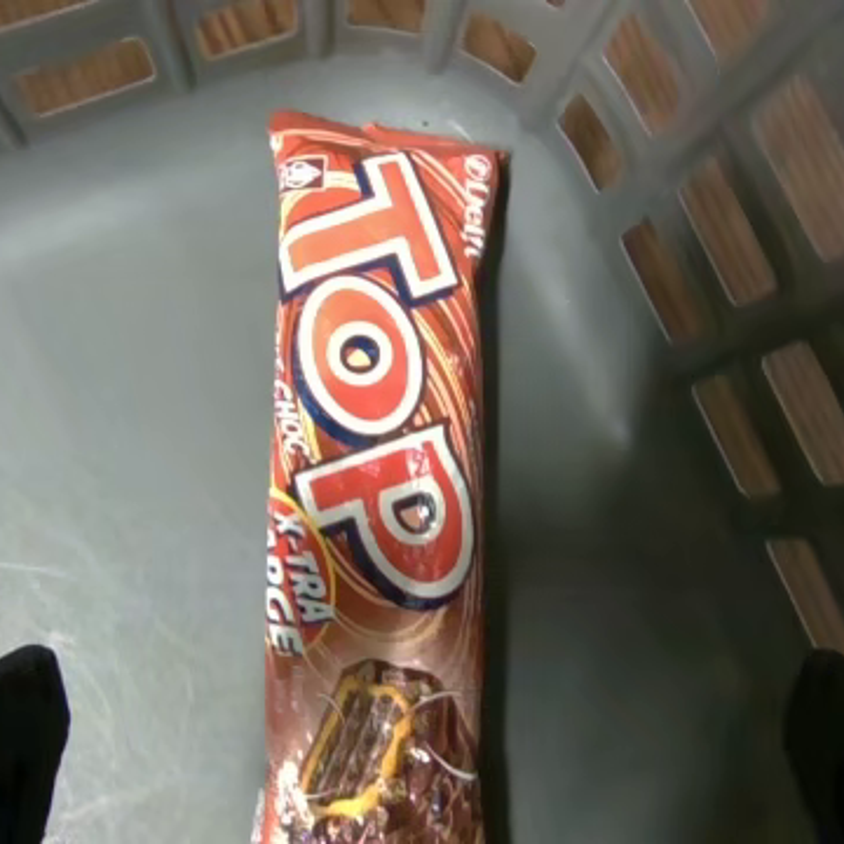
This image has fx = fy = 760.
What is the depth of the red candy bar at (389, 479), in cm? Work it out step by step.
Actual size ≈ 4.2 cm
Endpoints: (272, 477), (480, 482)
Apparent size = √((480 - 272)² + (482 - 477)²) = 208 px
Distance = focal length × actual size / apparent size = 760 × 4.2 / 208 = 15.3 cm
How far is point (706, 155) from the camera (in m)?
0.130
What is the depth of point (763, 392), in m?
0.143
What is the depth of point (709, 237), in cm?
13.8
